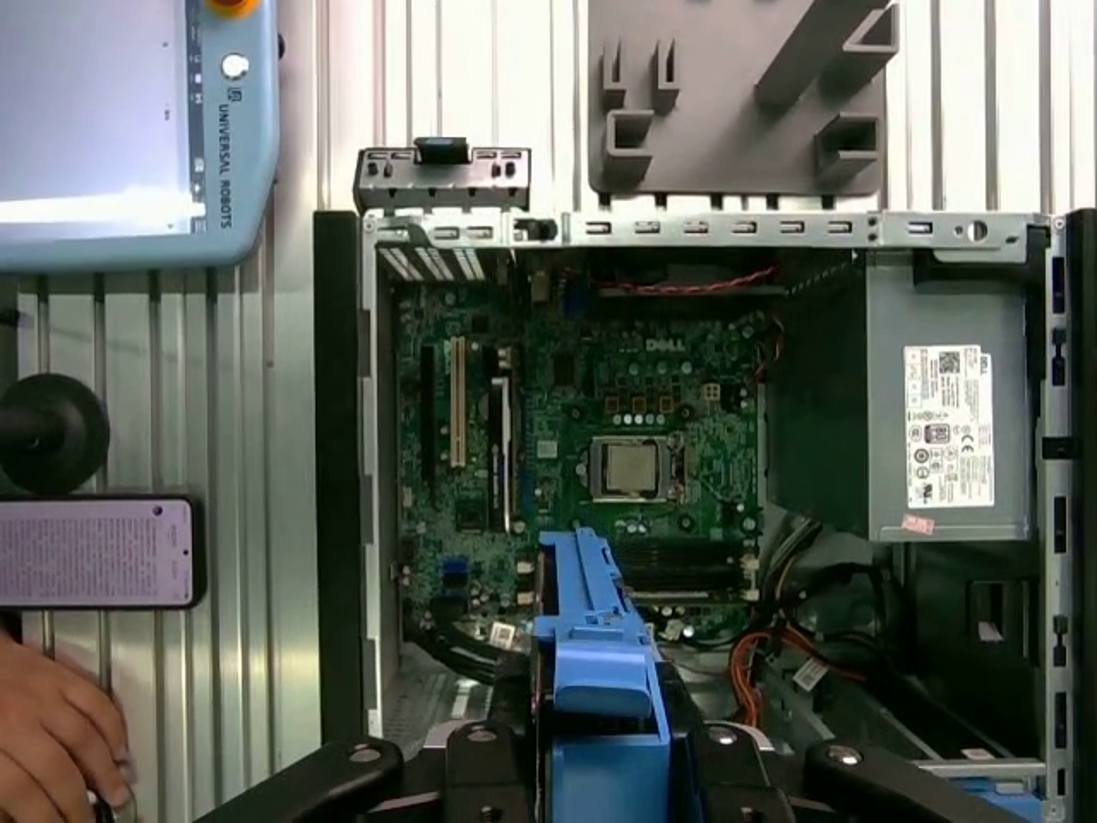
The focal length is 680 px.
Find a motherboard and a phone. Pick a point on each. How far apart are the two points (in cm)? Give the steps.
Motherboard: at (551, 419), depth: about 45.8 cm
Phone: at (81, 549), depth: about 45.9 cm
Difference in the image plane: about 33.4 cm
Depth difference = 45.9 - 45.8 = 0.1 cm
Distance = sqrt(difference in the image plane^2 + depth difference^2) = sqrt(33.4^2 + 0.1^2) = 33.4 cm
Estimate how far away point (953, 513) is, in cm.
32.1
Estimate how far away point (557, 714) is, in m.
0.12
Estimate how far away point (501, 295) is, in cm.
45.7
